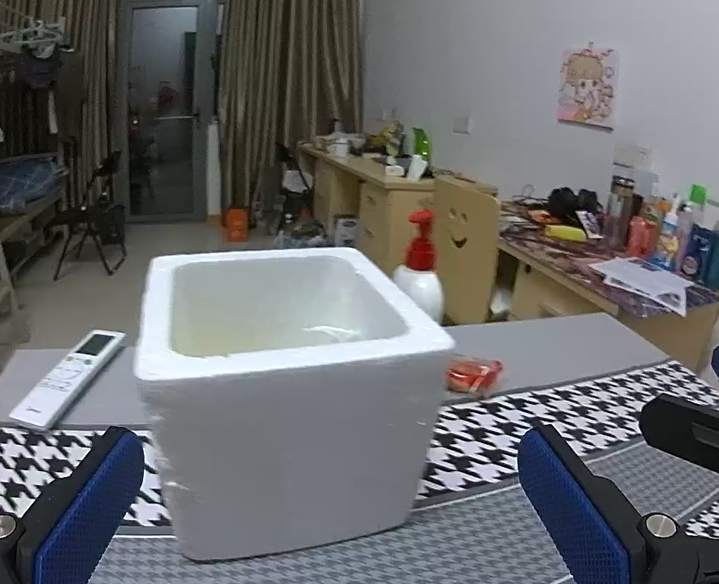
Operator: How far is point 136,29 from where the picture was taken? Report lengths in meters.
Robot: Around 3.02 metres
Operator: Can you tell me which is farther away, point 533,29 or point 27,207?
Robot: Point 27,207
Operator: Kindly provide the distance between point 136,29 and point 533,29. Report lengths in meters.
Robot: Around 3.15 metres
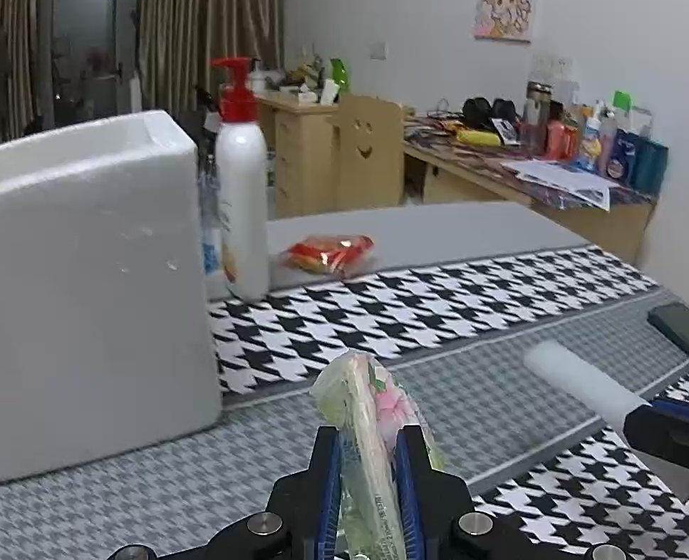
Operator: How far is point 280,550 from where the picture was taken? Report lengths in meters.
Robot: Around 0.07 metres
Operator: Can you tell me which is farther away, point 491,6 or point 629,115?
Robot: Point 491,6
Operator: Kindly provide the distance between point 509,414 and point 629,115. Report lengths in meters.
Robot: Around 1.16 metres
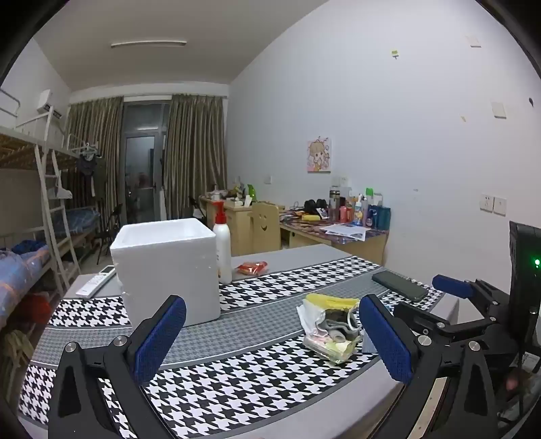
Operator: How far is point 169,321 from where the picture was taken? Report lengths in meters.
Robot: Around 0.09 metres
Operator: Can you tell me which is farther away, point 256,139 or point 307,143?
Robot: Point 256,139
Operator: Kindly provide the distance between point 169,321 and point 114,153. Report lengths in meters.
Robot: Around 4.05 metres
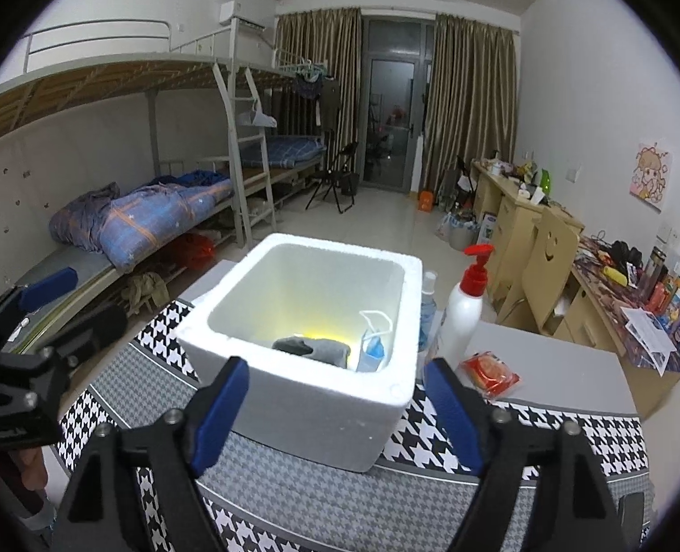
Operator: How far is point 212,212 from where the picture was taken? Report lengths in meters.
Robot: Around 1.67 metres
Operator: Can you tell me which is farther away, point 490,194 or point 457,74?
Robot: Point 457,74
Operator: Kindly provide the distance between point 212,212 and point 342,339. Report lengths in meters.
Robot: Around 1.66 metres
